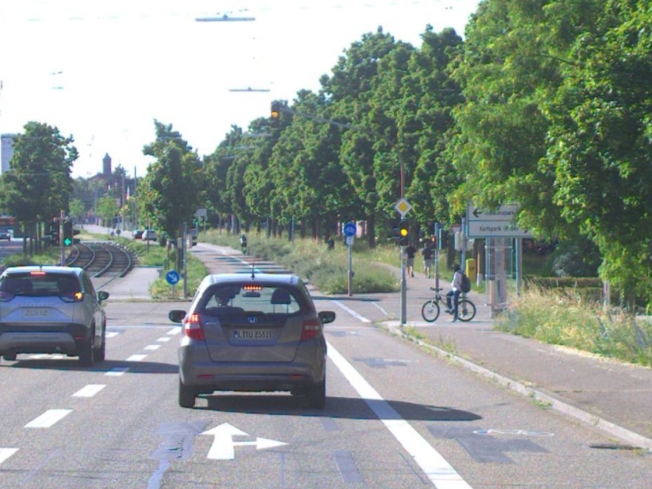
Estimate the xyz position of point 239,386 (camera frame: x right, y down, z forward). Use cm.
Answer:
(-96, 156, 2674)

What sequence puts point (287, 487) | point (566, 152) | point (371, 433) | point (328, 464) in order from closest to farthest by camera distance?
point (287, 487), point (328, 464), point (371, 433), point (566, 152)

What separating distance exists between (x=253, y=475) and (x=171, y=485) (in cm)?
121

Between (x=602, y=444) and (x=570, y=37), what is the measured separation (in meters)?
22.2

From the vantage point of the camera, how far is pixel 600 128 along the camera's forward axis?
125ft

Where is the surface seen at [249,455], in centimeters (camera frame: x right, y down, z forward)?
(-63, 172, 1983)

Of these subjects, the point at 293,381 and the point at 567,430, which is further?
the point at 293,381

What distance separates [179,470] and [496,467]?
8.21ft

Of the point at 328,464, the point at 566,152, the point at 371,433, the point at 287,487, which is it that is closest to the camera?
the point at 287,487

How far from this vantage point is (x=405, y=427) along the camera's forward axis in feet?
78.2

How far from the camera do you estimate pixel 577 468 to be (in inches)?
744

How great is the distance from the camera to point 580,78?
4401cm

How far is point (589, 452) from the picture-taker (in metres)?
20.7

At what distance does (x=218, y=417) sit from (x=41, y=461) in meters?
6.02

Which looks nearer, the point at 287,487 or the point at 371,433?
the point at 287,487

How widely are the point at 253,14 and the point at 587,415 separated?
1527 inches

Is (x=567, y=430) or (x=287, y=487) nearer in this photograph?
(x=287, y=487)

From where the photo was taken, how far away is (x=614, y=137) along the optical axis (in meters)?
39.1

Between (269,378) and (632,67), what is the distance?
1396cm

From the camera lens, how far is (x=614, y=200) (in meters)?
39.5

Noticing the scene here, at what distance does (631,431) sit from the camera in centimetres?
2378

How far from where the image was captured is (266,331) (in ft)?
86.3

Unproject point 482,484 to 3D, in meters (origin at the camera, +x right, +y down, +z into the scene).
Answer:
(1.13, 1.71, 17.36)
